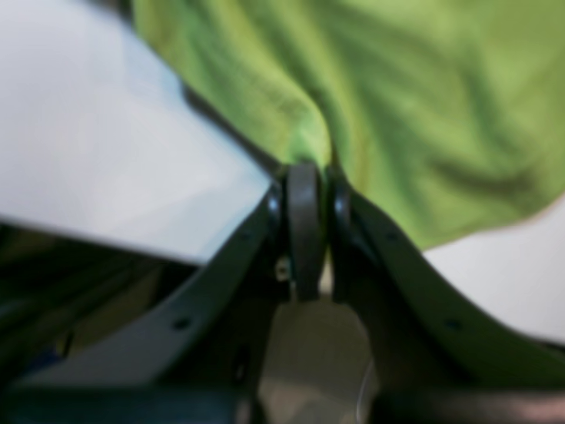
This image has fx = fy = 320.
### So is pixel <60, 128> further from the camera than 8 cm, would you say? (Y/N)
Y

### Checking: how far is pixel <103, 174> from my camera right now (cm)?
13.5

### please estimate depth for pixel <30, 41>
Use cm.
12.7

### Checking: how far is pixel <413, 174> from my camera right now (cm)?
13.2

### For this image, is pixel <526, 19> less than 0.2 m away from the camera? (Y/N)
Y

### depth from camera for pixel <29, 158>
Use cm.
13.4

